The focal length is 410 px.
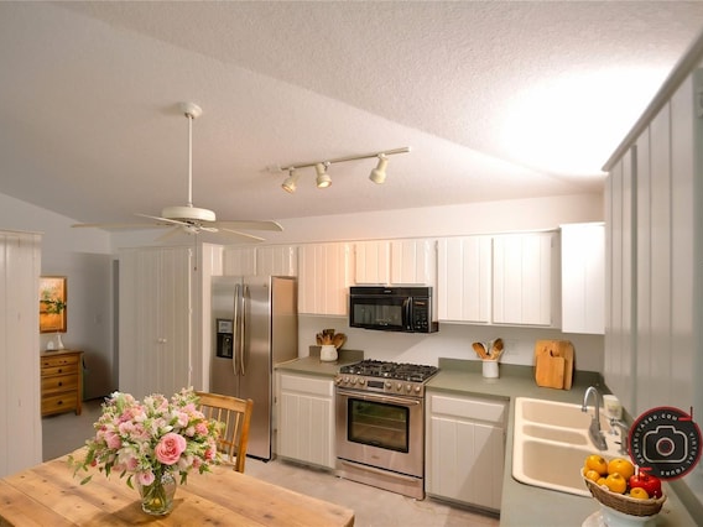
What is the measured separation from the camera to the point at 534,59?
1.49 metres

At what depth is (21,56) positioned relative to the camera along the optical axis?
2348 millimetres

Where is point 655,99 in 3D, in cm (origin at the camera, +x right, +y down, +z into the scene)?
(78, -42, 104)

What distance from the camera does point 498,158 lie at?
2764mm

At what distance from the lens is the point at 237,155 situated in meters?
3.13

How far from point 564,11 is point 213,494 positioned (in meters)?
2.22

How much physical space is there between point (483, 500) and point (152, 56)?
11.5ft

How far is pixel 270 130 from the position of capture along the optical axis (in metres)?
2.74

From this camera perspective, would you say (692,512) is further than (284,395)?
No

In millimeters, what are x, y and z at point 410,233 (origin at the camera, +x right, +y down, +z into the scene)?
(558, -288, 3852)

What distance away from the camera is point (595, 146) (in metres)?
2.21

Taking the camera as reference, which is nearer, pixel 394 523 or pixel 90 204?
pixel 394 523

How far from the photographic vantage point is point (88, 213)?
5.07m

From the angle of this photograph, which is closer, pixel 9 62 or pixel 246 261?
pixel 9 62

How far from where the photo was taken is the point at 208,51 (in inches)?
75.4

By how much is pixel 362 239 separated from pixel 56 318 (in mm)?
4311

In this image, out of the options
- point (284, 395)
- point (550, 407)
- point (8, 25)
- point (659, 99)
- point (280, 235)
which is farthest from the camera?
point (280, 235)

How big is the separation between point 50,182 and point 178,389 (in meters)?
2.60

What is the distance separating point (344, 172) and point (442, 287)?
4.07 feet

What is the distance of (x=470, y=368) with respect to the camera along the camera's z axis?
3533 mm

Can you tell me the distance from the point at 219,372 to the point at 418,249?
234cm

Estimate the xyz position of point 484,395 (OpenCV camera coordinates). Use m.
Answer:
(0.95, 0.94, 2.89)

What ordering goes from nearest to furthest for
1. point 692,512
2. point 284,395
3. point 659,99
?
point 659,99, point 692,512, point 284,395
